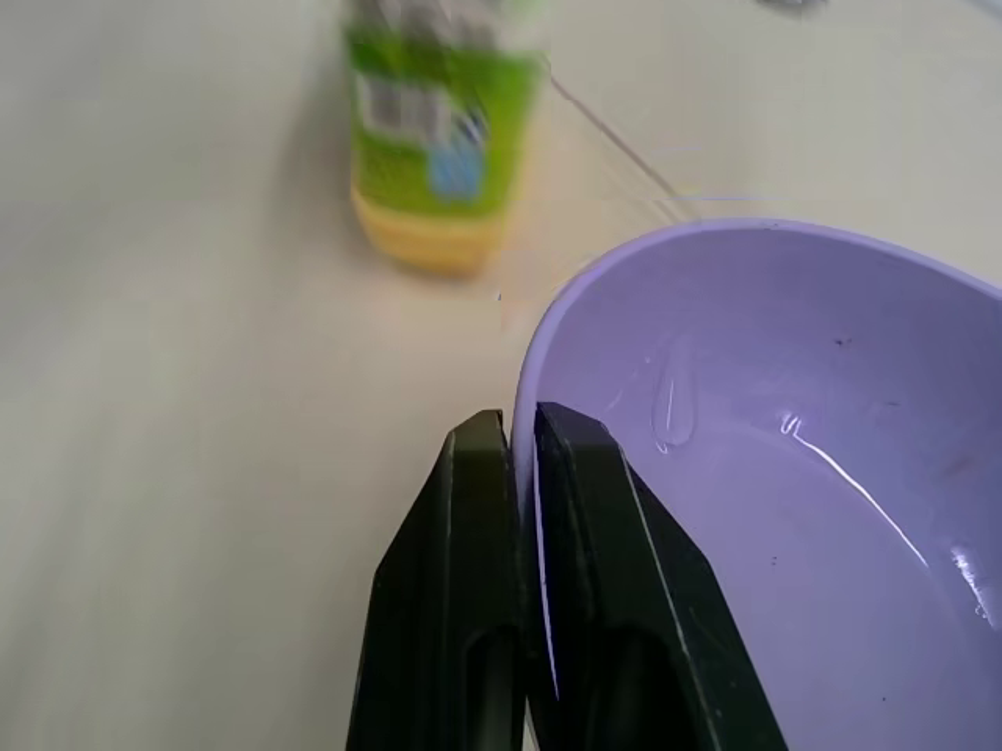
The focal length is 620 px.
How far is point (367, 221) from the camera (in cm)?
20.6
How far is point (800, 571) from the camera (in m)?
0.14
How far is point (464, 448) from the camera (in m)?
0.07
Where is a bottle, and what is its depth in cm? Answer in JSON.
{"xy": [446, 71], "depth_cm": 16.1}
